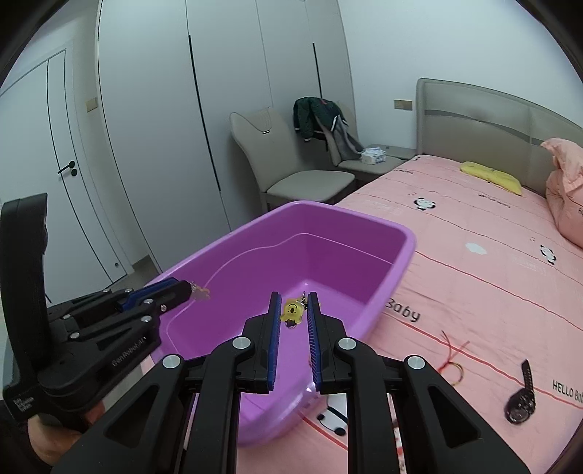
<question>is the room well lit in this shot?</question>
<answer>yes, bright and fairly even</answer>
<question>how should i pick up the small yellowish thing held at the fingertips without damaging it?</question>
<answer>pinch it lightly between the fingertips and don't squeeze hard, since it looks small and delicate.</answer>
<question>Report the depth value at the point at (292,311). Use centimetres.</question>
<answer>Roughly 13.0 cm</answer>
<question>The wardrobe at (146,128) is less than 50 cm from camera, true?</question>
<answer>No</answer>
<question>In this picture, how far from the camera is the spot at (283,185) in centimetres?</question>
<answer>Roughly 116.7 cm</answer>
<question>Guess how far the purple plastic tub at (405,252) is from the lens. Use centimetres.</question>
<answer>Roughly 26.3 cm</answer>
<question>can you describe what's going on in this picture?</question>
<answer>a black gripper is holding a small yellowish item in front of an open purple tub that's tipped on its side on a bed. the bed has a pale pink cover with a panda-like pattern and a few small items scattered on it. behind it there are tall grey cupboard doors, a couple of chairs and a padded headboard.</answer>
